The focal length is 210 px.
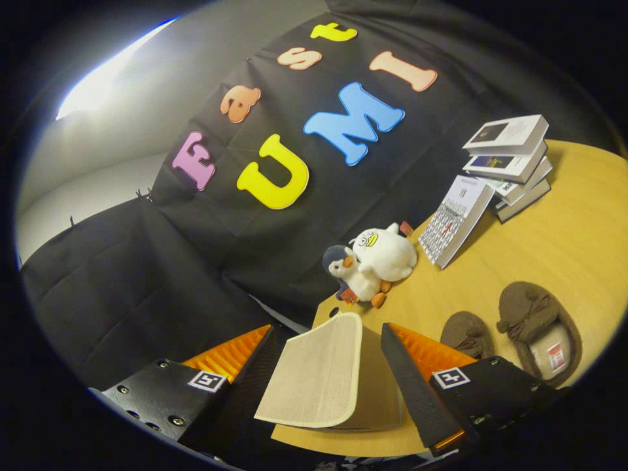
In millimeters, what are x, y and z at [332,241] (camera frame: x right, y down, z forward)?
(82, 28, 948)

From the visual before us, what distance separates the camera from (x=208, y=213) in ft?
3.44

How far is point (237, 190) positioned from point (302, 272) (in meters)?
0.56

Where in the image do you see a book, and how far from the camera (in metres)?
[454,222], 0.443 metres

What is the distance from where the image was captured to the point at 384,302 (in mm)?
564

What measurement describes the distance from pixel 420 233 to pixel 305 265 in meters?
0.56

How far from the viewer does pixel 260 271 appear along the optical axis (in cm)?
108.8

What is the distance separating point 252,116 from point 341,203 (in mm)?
645

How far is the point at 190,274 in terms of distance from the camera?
0.96 metres

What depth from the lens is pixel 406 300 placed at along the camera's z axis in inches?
19.35

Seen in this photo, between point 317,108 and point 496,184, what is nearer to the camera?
point 496,184

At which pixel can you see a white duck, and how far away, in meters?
(385,252), 0.565 meters

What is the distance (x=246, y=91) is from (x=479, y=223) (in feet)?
3.80

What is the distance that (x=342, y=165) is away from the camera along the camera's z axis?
824 mm

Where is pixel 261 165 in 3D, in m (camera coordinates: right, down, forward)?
(-0.242, -0.363, 0.910)

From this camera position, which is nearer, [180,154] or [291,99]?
[291,99]

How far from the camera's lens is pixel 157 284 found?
0.80 m

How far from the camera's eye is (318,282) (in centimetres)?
103.2

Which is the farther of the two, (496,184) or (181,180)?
(181,180)

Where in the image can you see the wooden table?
(585,229)

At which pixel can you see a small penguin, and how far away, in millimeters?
(352, 274), 598 millimeters
